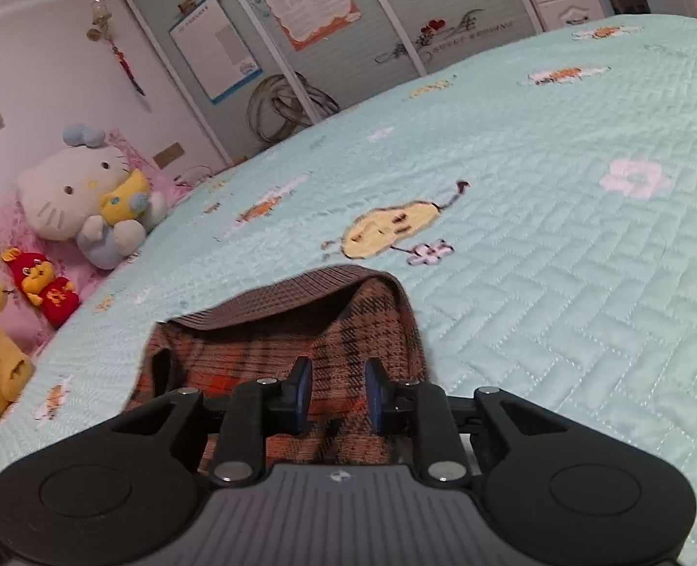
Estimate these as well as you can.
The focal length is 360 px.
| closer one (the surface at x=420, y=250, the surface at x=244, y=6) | surface at x=420, y=250 |
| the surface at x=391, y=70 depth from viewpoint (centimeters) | 165.7 |
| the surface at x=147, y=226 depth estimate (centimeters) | 111.0 |
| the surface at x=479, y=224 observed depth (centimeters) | 24.2 |
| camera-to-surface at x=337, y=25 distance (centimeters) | 154.7 |
